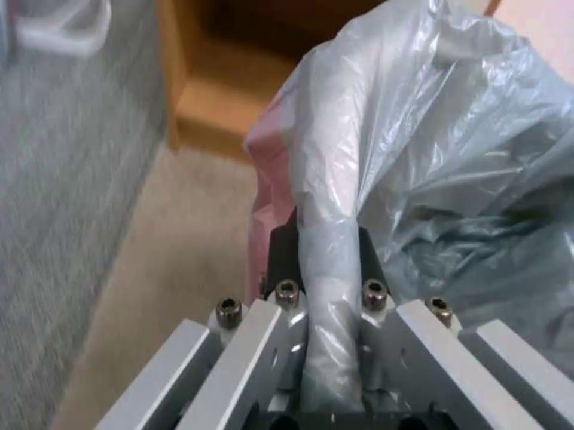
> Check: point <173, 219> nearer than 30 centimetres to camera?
No.
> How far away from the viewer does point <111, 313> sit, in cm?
37.6
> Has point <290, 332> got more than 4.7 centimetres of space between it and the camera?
Yes.
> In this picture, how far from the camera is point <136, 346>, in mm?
366
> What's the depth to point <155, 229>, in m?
0.441
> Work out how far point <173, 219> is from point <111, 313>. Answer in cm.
13.0
